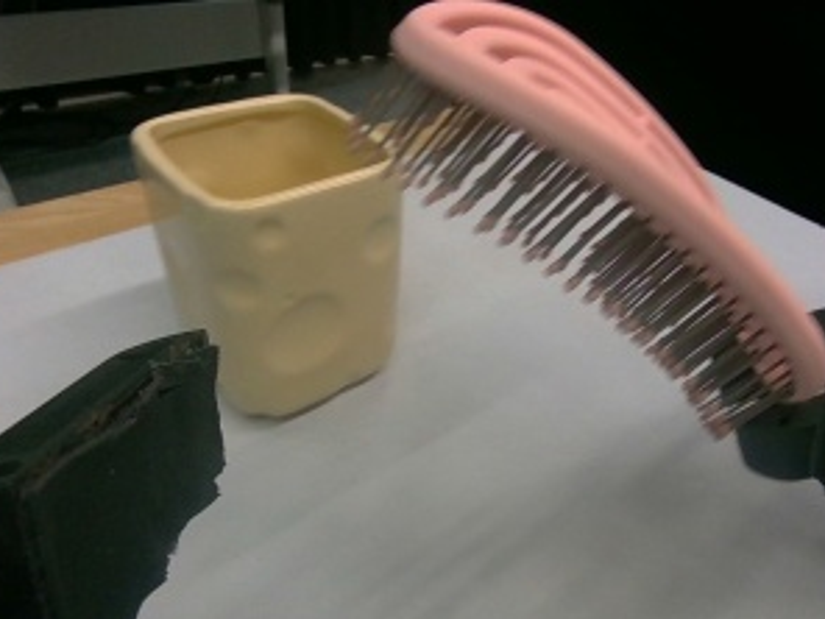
(1) How wide must the gripper open to fit around the pale cream square ceramic cup?
Solution: 10.1 centimeters
(2) Guess how far the pale cream square ceramic cup is from the lens.
Solution: 19.8 centimeters
